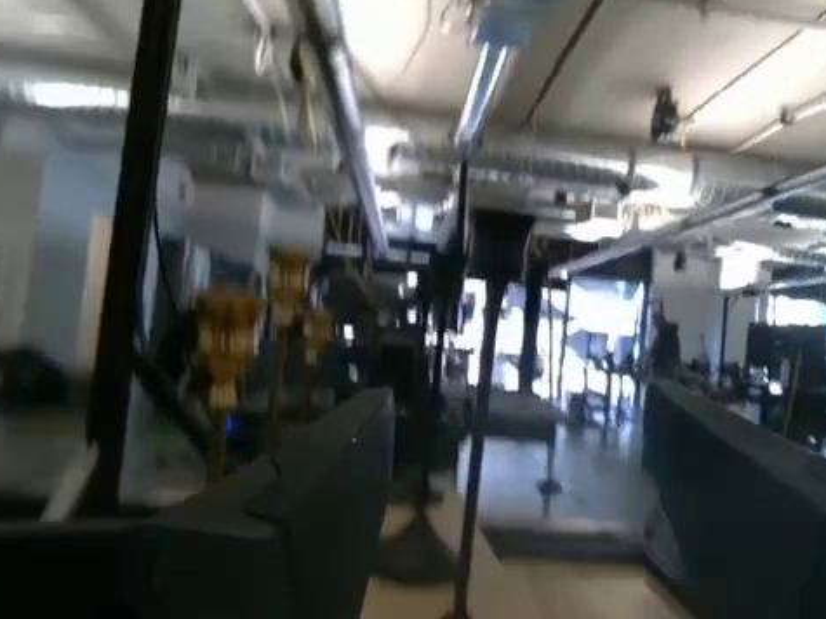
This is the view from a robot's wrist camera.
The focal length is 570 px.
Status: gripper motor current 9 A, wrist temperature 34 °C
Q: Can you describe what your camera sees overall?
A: I see a blurry view of a large indoor workspace with exposed ducts and metal rails along the ceiling. Dark panels stand on both sides in the foreground, with upright poles between and beside them. Bright windows and some cluttered equipment are visible in the background.
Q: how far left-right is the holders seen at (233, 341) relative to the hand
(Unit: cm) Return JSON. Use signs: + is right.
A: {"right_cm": -10.4}
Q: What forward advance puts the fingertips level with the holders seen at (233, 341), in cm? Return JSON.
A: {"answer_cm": 10.8}
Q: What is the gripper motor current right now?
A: 9 A.
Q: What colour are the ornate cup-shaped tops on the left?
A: Gold.
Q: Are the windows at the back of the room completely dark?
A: No, they are brightly lit.
